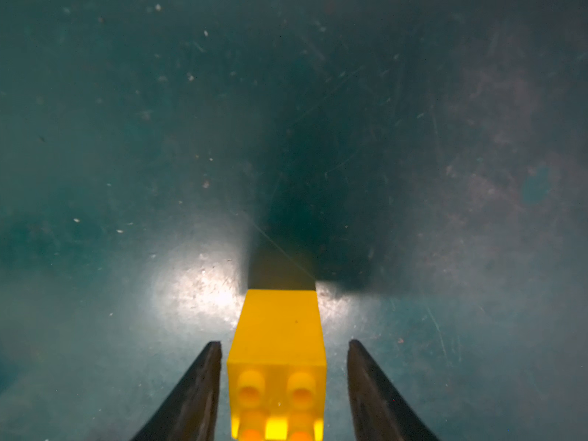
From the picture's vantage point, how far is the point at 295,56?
0.090 meters

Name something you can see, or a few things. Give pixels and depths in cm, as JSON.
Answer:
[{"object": "yellow brick", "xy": [279, 325], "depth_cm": 9.1}]

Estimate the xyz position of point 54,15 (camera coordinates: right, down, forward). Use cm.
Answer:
(-8.9, -7.1, 8.4)

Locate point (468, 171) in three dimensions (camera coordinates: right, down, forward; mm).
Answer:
(69, -18, 104)

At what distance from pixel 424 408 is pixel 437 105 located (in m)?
0.139

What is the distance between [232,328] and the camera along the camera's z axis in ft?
0.393

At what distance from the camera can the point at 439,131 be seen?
9.9 centimetres

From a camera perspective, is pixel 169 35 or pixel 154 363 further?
pixel 154 363

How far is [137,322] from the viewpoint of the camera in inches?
4.66

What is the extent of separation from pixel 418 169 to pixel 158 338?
0.141m

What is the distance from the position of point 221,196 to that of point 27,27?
0.092 m

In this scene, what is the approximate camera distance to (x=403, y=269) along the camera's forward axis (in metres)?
0.114

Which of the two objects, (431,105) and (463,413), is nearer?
(431,105)

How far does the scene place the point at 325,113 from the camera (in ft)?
0.313

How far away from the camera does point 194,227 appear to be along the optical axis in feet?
0.348

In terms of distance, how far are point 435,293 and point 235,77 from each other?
0.396ft

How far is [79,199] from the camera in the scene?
101mm
